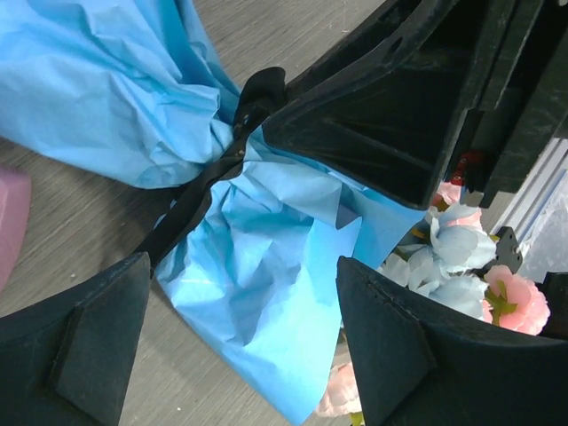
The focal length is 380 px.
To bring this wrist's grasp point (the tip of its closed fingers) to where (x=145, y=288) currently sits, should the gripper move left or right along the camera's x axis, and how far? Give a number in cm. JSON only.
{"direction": "left", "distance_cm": 3.5}

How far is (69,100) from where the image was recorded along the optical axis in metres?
0.163

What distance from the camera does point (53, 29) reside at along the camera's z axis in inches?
6.23

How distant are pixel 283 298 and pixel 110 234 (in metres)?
0.121

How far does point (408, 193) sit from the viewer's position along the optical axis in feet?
0.521

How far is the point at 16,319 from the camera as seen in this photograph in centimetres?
7.8

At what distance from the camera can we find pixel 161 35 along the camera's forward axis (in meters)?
0.181

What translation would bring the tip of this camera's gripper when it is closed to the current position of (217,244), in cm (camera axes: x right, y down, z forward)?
(-2.3, 0.0, 7.9)

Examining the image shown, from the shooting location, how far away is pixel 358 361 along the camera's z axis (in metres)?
0.122

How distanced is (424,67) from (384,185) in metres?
0.055

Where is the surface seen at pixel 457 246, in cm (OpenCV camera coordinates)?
(11.5, 2.2, 26.7)

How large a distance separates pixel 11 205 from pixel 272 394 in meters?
0.172

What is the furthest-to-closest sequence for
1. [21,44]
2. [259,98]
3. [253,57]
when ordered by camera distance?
[253,57] → [259,98] → [21,44]

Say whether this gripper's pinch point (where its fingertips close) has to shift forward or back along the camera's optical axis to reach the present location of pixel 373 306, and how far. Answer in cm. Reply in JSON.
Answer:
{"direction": "back", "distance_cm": 4.1}

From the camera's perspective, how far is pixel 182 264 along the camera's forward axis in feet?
0.709

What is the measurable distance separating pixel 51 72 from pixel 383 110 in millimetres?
137

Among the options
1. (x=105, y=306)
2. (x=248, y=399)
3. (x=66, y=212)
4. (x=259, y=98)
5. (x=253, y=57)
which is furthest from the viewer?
(x=248, y=399)

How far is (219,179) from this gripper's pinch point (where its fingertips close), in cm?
6.8

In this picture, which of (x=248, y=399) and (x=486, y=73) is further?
(x=248, y=399)

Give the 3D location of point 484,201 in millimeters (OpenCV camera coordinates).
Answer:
(73, -4, 148)

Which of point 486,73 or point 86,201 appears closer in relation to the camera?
point 486,73

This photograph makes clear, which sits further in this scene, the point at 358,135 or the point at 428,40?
the point at 358,135

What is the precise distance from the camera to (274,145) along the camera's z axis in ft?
0.602

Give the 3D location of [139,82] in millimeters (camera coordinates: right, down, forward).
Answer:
(-68, -62, 176)

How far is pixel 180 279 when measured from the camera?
0.703 feet

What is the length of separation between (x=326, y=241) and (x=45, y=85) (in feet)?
0.531

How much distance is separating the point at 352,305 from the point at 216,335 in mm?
111
